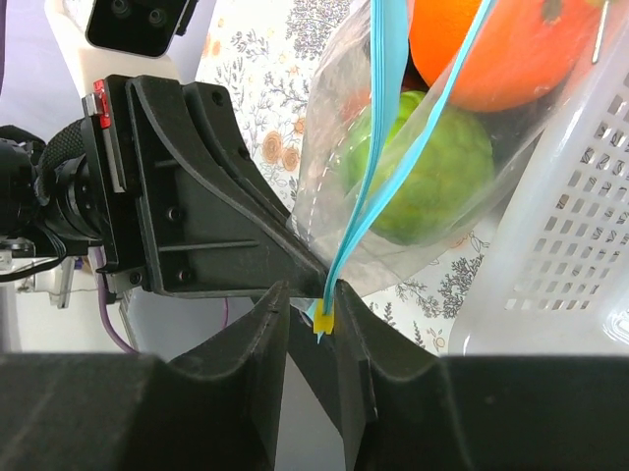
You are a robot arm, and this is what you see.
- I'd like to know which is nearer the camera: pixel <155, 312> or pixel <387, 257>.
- Pixel <387, 257>, it seems.
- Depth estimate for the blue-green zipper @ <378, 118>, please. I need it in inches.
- About 4.5 inches.
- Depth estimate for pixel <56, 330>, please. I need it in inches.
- 78.9 inches or so.
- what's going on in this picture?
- black robot grippers are at the blue edge of a clear plastic bag holding colorful round produce-like items, next to a white basket on a floral-patterned surface.
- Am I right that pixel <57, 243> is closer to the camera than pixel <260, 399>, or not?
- No
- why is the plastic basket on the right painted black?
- it isn't black, it's white
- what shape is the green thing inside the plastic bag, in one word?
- round
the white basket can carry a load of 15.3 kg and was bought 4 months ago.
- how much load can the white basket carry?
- the white basket can carry 15.3 kg.
